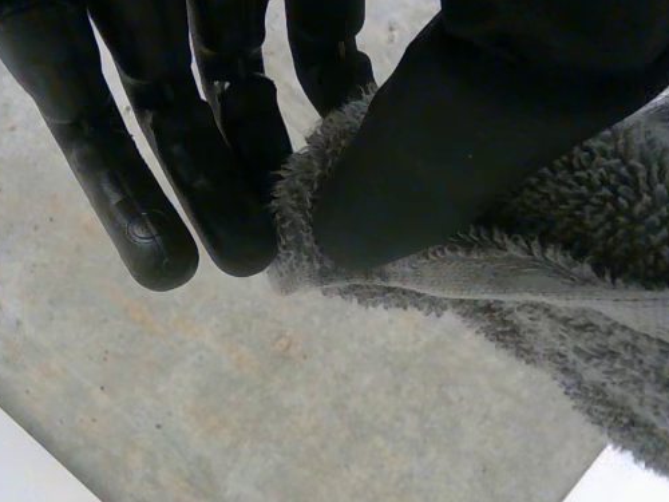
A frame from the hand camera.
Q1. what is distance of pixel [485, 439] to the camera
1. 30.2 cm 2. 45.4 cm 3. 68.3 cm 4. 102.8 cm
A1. 3.

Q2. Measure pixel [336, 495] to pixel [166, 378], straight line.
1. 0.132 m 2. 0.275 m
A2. 2.

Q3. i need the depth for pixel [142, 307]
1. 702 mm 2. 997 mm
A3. 1.

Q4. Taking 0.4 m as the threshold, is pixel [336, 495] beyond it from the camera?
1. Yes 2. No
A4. 1.

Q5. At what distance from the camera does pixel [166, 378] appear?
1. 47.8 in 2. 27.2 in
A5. 2.

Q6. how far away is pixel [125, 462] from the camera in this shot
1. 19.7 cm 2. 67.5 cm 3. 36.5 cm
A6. 2.

